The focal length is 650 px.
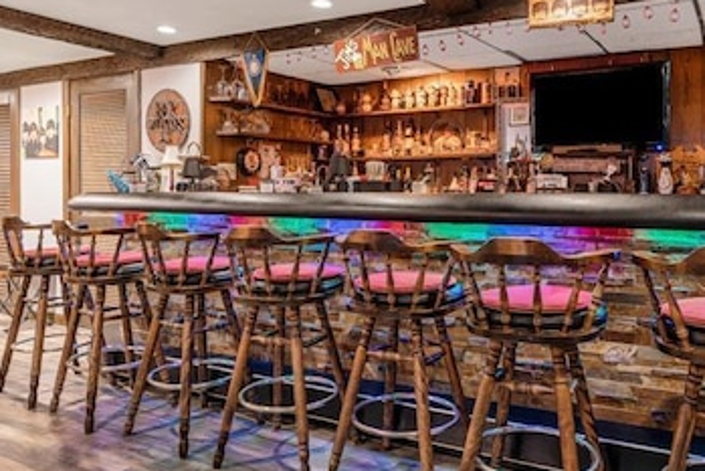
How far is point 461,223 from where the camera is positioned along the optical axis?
2.61m

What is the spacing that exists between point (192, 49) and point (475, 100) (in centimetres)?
254

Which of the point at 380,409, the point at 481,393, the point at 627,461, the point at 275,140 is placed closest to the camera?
the point at 481,393

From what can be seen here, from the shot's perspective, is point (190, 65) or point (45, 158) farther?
point (45, 158)

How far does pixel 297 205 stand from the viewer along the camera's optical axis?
3.15 metres

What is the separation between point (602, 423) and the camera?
8.28 feet

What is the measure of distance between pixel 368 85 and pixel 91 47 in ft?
8.65

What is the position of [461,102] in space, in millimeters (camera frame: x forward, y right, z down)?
(5994, 1046, -1268)

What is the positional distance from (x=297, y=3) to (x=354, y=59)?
21.1 inches

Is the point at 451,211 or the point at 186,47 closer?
the point at 451,211

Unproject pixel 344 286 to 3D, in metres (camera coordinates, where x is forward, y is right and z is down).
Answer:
(3.09, -0.03, 0.23)

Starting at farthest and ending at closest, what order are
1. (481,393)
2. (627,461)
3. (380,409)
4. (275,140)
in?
(275,140), (380,409), (627,461), (481,393)

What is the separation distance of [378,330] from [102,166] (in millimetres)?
4037

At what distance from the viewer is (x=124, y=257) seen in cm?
349

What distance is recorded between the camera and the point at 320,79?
6498 millimetres

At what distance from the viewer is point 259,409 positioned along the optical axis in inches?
106

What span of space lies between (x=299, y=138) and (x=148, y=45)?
1593 millimetres

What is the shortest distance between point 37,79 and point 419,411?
5804 mm

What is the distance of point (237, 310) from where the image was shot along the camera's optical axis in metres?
3.80

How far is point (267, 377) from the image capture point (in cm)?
353

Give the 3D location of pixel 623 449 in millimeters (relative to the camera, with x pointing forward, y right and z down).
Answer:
(2417, 1032, 810)

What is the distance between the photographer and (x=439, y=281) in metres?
2.42

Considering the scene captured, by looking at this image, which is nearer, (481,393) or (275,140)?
(481,393)
